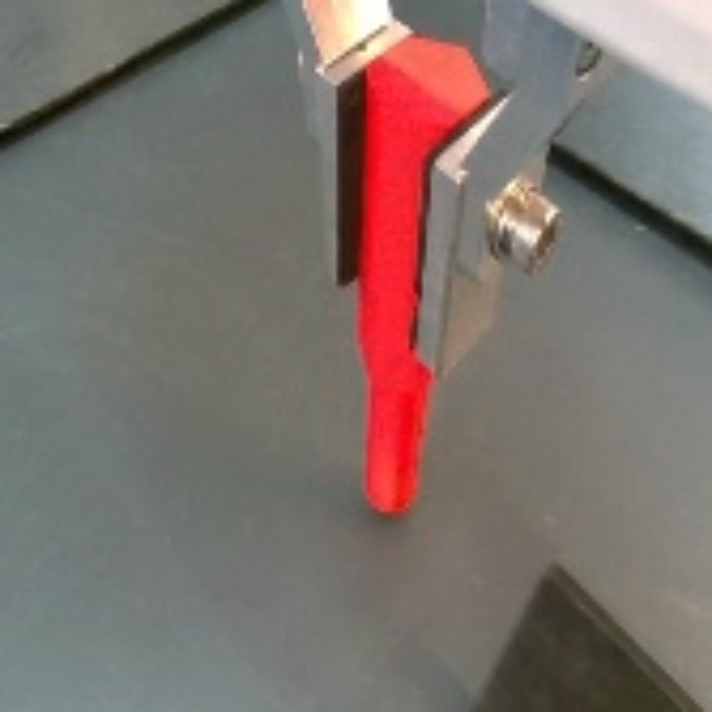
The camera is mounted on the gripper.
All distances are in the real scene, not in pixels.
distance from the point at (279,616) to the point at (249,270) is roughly 11cm
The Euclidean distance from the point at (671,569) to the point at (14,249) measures 25cm.
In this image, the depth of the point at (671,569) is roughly 19cm.
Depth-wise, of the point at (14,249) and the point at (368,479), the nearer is the point at (368,479).
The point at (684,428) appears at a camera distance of 21cm.
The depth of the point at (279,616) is 18cm.
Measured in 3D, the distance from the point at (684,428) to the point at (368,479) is 11cm.
